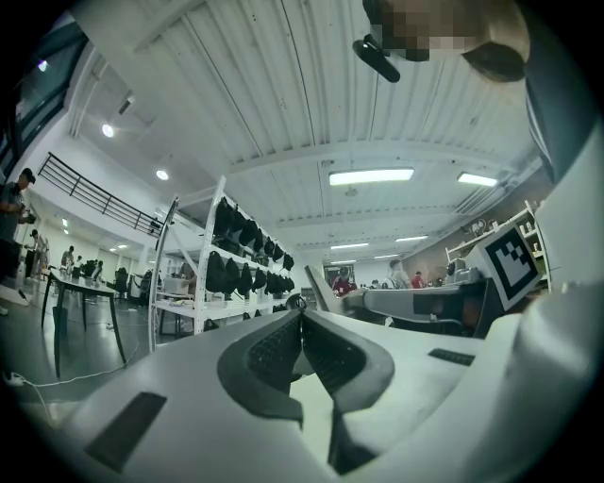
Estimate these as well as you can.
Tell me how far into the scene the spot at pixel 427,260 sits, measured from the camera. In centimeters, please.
482.4 cm

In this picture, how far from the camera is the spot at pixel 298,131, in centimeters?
150.9 cm

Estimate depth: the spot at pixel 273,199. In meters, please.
2.831 m

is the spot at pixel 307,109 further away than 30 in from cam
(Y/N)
Y

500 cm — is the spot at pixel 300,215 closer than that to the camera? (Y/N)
Y

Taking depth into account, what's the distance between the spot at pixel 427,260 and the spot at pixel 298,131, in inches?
261.0 in

